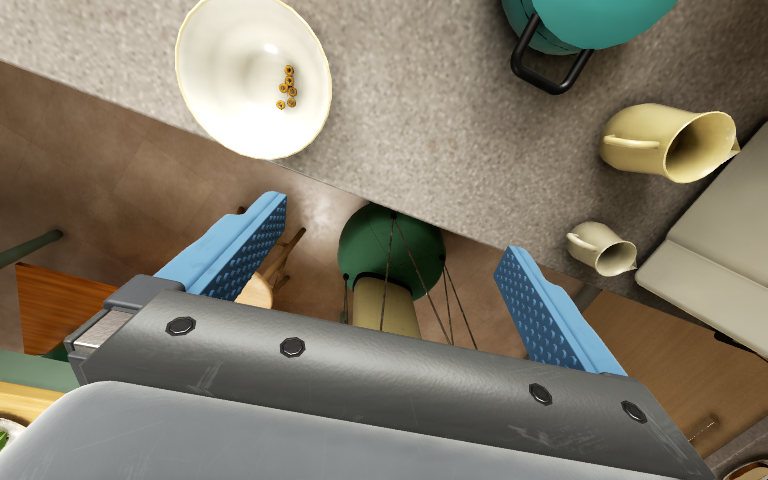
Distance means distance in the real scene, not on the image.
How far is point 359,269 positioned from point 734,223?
1.152m

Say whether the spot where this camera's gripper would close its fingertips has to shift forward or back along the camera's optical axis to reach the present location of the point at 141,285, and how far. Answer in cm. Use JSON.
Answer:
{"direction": "back", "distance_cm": 7.9}

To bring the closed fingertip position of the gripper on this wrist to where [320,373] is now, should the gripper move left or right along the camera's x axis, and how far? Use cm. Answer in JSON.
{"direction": "left", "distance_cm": 1.7}

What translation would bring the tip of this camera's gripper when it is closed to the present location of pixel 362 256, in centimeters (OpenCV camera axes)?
(-10.4, 7.7, 122.1)

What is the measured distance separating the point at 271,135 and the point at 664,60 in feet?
1.964

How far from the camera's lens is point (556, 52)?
0.409 meters

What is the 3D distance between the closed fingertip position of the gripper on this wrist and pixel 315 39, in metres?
0.309

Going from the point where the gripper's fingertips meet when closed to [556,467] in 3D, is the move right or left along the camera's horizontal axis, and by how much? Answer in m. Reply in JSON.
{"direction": "right", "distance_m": 0.022}

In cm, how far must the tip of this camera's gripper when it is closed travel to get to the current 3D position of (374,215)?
118.7

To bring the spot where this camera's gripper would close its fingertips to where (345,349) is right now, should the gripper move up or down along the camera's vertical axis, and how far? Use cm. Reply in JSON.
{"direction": "down", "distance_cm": 2.3}

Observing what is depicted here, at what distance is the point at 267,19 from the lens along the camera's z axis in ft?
1.219

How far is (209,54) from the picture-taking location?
380mm

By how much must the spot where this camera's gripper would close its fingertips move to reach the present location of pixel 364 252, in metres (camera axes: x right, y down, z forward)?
(-0.094, 0.058, 1.212)

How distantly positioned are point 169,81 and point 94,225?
1.508 metres

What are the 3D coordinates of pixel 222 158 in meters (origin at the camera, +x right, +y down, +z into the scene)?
(-0.726, -0.366, 1.354)

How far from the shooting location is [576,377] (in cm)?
6.7

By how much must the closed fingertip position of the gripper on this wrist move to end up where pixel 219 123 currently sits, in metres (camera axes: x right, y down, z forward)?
(-0.224, -0.153, 0.246)

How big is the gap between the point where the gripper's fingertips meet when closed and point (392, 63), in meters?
0.378

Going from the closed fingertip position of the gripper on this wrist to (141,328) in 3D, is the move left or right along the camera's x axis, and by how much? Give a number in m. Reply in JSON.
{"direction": "left", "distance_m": 0.049}

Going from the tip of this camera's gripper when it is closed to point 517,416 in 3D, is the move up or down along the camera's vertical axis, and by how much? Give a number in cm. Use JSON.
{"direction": "down", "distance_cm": 3.4}
